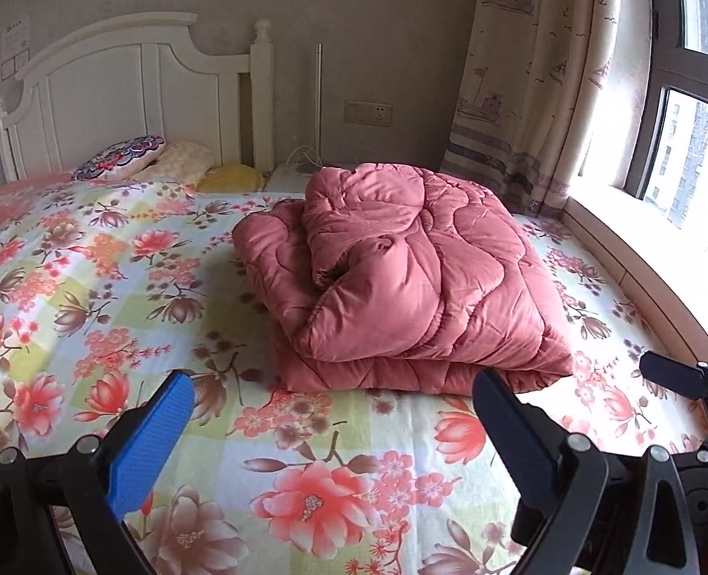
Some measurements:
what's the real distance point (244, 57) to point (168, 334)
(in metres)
Around 1.061 m, point to point.
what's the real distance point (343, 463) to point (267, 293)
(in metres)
Around 0.143 m, point to point.
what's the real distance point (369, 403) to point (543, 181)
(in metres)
Around 0.604 m, point to point.
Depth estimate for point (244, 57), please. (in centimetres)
I'd say 92.7 cm.
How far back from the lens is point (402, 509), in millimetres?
It's 205 mm away.
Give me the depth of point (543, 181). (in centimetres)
Maybe 61.2 cm.
